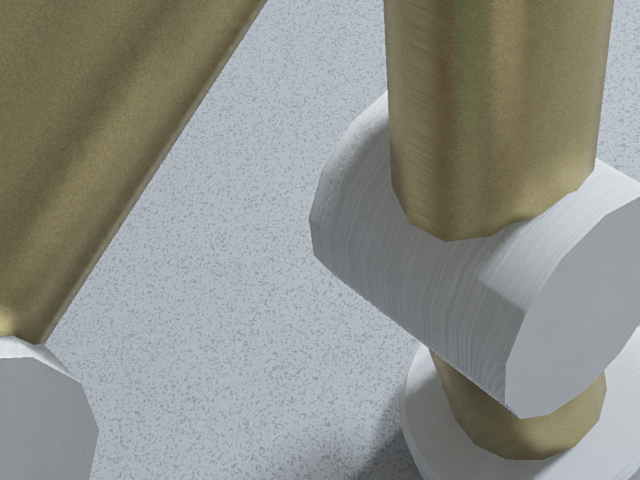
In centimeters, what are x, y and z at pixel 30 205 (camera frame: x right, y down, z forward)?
(-7.3, -0.9, 29.1)

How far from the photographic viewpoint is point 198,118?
31.55 inches

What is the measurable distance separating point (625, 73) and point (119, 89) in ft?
1.660

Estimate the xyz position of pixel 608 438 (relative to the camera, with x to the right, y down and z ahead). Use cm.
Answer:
(13.8, 9.5, 55.2)

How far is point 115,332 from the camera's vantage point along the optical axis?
2.337 ft

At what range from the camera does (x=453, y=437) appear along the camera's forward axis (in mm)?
573

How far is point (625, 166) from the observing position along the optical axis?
68.3cm

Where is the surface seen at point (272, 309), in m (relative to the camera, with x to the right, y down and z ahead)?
(-0.029, 0.042, 0.691)

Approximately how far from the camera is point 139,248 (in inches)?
29.40

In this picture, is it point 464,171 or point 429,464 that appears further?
point 429,464

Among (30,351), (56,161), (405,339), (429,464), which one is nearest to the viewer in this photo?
(56,161)

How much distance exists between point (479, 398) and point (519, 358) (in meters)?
0.098

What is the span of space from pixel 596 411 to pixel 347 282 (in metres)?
0.150

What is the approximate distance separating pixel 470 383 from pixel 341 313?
0.592ft

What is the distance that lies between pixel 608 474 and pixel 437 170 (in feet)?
0.698

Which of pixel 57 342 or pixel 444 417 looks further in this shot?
pixel 57 342

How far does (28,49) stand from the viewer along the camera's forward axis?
0.275 metres

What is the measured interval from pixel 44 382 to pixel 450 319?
170 mm

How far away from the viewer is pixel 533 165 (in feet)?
1.302

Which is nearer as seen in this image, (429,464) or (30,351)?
(30,351)

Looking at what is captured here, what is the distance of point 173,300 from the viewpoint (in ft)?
2.345

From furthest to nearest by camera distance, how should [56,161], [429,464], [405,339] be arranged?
[405,339] → [429,464] → [56,161]

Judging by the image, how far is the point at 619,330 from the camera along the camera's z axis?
471mm
